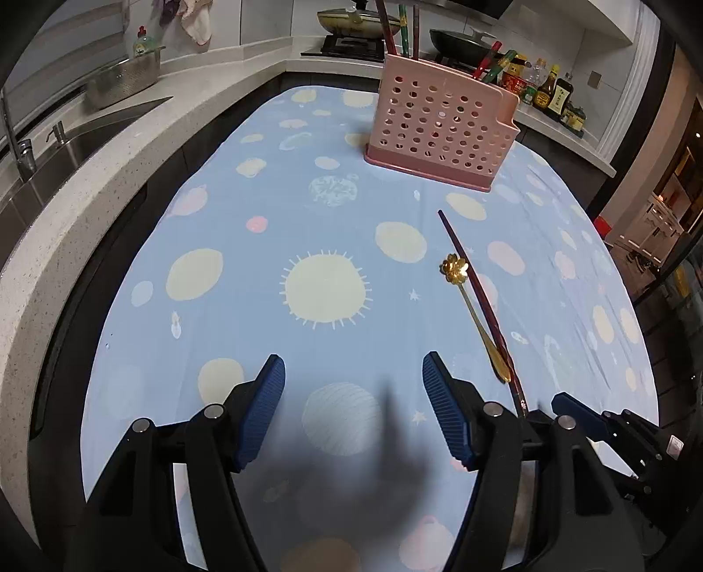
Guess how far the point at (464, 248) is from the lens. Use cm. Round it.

25 cm

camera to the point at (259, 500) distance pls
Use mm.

113 mm

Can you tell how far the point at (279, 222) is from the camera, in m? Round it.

0.23 m

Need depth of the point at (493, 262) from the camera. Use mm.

248 mm

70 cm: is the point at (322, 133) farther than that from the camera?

nope

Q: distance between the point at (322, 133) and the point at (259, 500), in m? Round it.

0.42 m

